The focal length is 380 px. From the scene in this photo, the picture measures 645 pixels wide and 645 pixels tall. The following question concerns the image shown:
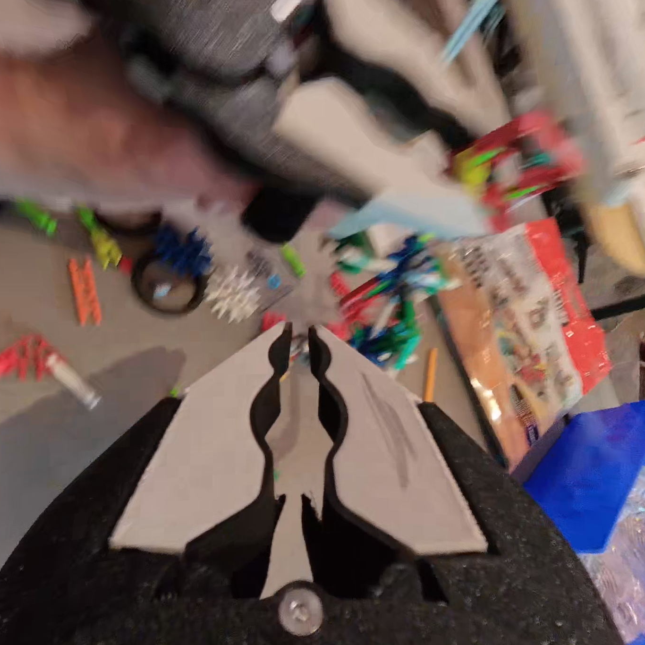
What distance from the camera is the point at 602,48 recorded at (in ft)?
0.867

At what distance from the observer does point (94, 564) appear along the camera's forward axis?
54 mm

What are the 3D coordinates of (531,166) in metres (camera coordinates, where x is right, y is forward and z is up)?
(0.087, 0.175, 0.063)

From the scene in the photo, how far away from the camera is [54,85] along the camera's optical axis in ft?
0.468

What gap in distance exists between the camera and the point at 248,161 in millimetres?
128

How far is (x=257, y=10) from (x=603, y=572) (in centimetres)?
50.0

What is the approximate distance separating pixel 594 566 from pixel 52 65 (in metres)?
0.524

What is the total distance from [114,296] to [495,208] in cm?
21.2

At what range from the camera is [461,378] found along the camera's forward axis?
1.303 feet

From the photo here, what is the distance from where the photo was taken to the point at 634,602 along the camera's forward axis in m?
0.352

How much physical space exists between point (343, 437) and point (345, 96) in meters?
0.118

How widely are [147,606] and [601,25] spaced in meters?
0.358

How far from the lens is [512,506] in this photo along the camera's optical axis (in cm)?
6.8

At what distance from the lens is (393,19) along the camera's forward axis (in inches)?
6.26

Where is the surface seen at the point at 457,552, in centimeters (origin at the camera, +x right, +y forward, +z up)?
(2.2, 6.0, -3.9)

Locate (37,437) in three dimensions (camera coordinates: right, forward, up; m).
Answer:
(-0.148, 0.184, -0.061)

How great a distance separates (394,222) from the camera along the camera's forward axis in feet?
0.535
